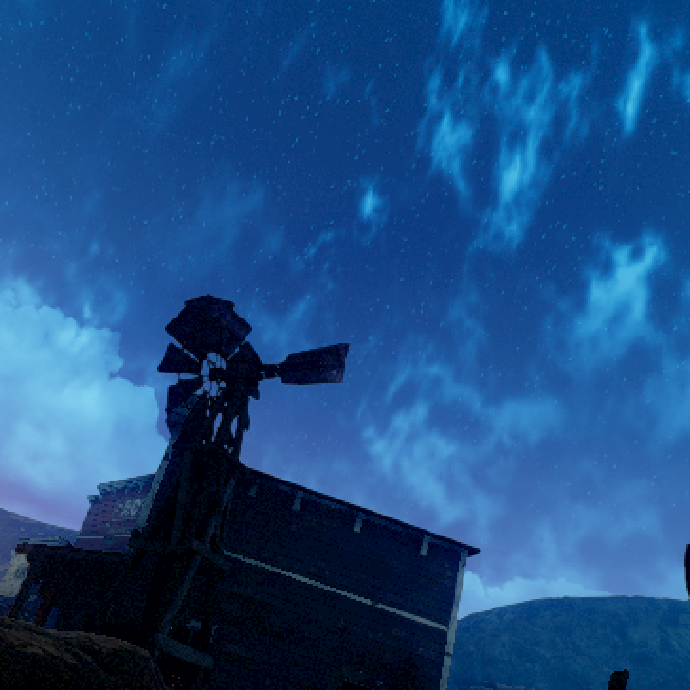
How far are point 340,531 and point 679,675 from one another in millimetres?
60358

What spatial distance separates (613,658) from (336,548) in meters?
62.1

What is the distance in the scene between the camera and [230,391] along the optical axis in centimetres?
1010

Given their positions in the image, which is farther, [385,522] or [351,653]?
[385,522]

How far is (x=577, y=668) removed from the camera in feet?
200

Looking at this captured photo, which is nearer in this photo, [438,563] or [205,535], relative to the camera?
[205,535]

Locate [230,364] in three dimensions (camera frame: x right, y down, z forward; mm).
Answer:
(-2042, 358, 10523)

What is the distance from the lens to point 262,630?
1300cm

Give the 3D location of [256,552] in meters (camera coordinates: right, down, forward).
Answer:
(-2.11, 4.96, 13.85)

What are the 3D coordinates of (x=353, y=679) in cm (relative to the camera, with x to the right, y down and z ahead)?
(21, 761, 1309)

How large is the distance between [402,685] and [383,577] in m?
2.47

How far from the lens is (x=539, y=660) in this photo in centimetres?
6230

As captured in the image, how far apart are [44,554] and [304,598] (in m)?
6.08

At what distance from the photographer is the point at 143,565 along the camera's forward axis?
12.9 metres

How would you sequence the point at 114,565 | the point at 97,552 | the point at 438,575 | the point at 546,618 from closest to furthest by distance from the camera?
the point at 97,552 < the point at 114,565 < the point at 438,575 < the point at 546,618

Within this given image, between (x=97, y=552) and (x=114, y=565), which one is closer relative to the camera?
(x=97, y=552)

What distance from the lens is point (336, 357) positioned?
9.90 metres

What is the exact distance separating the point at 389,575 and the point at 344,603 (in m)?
1.40

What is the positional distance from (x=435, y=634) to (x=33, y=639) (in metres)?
12.8

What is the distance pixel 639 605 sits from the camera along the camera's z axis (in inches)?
2783

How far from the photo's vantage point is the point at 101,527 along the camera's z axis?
120 ft

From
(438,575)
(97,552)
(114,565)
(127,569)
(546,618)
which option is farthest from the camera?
(546,618)

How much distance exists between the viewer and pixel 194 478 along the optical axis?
957 centimetres
